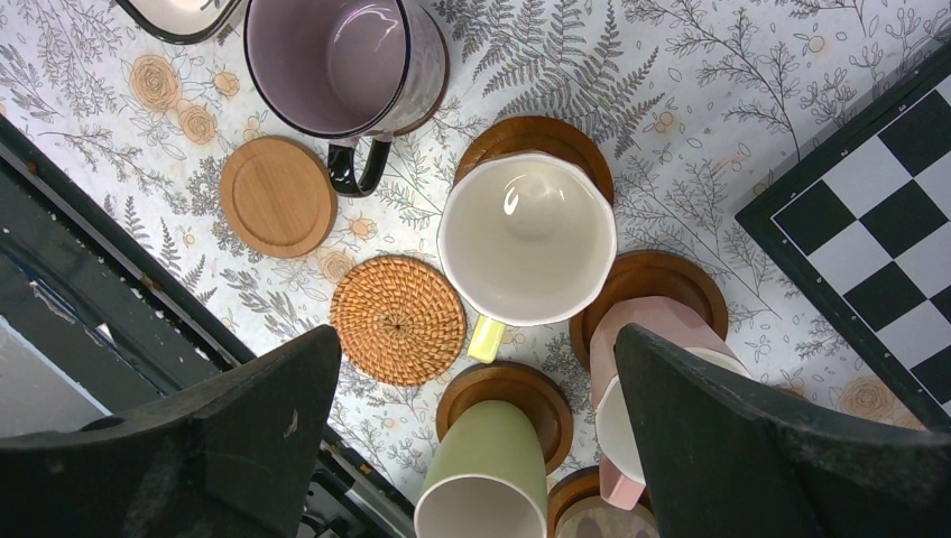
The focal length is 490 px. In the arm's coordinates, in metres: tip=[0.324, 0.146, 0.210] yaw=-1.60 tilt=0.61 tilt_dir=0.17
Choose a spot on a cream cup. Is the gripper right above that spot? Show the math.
Cream cup: at (525, 238)
Where the gripper would land: (517, 229)
Offset right in the image ≈ 0.004 m
Offset up in the image ≈ -0.006 m
Image right, in the arm's axes = (cos(yaw), sin(yaw)) = (cos(-1.60), sin(-1.60)) = (-0.029, -1.000)
Image up, in the arm's axes = (-sin(yaw), cos(yaw)) = (1.000, -0.029)
Move = offset right × image right + offset up × image up = 0.004 × (-0.029, -1.000) + (-0.006) × (1.000, -0.029) = (-0.006, -0.004) m
Goal = tip + move = (0.324, 0.146) + (-0.006, -0.004) = (0.318, 0.142) m
Length of the move = √((-0.006)² + (-0.004)²) = 0.007 m
Lined up (within 0.02 m)? 0.007 < 0.02, so yes
